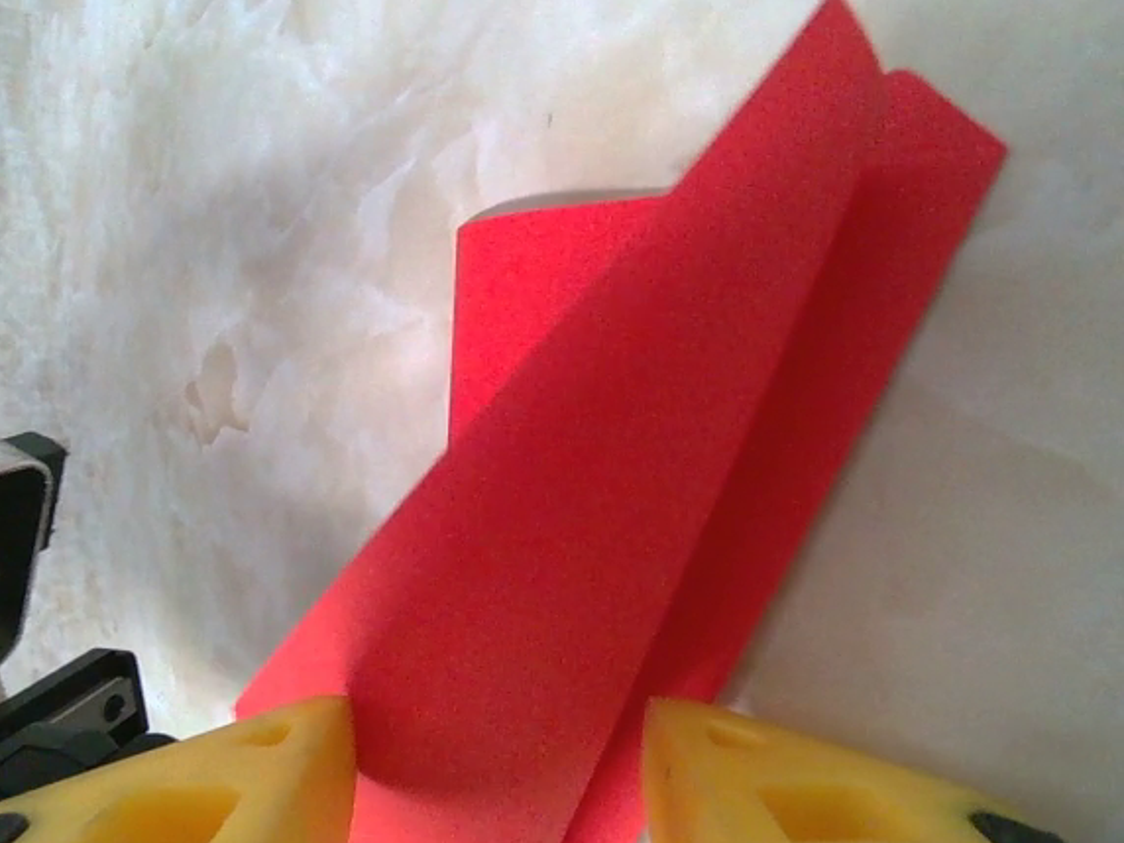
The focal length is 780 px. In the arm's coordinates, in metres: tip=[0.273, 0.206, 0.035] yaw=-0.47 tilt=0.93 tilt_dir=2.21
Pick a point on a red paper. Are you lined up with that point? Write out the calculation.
Red paper: pixel (498, 641)
Going straight down, the gripper lands at: (500, 736)
Gap right in the image ≈ 0.001 m
Gap up in the image ≈ 0.013 m
Image right, in the arm's axes = (cos(yaw), sin(yaw)) = (cos(-0.47), sin(-0.47)) = (0.892, -0.453)
Image up, in the arm's axes = (-sin(yaw), cos(yaw)) = (0.453, 0.892)
Move = gap right × image right + gap up × image up = 0.001 × (0.892, -0.453) + 0.013 × (0.453, 0.892) = (0.007, 0.011) m
Target = tip + move = (0.273, 0.206) + (0.007, 0.011) = (0.280, 0.217) m
Distance to move = √(0.007² + 0.011²) = 0.013 m
Lined up (within 0.02 m)? 0.013 < 0.02, so yes
